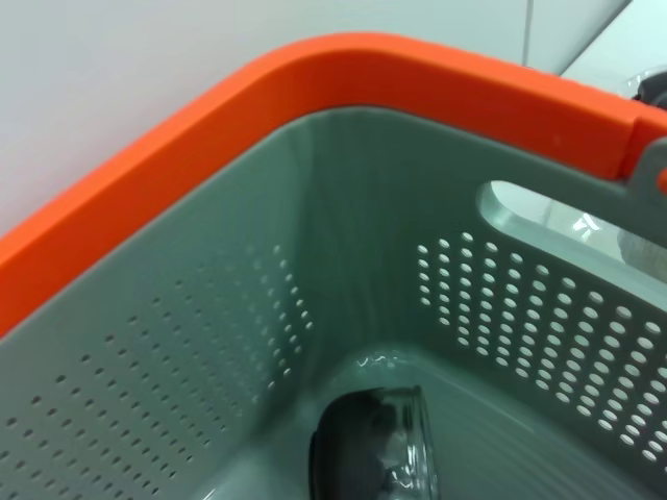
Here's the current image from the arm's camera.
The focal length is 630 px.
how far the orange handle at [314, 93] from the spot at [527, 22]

Around 22.4 centimeters, point to point.

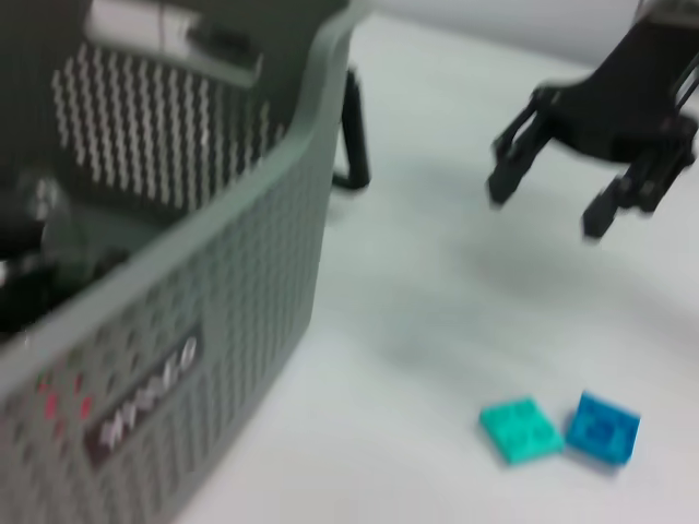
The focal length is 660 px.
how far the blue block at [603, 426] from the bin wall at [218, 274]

Around 22.8 centimeters, point to point.

